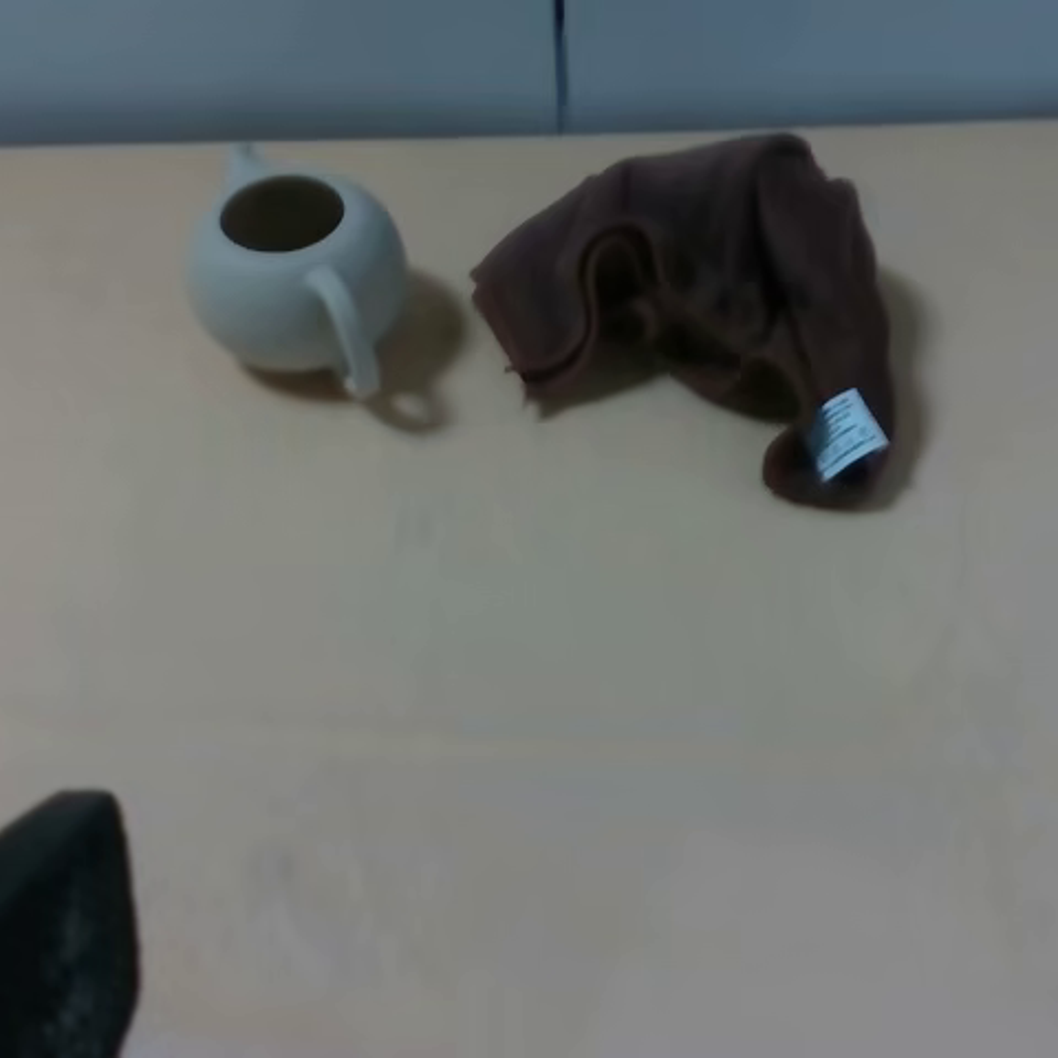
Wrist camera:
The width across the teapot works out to 3.2 in.
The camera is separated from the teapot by 20.0 in.
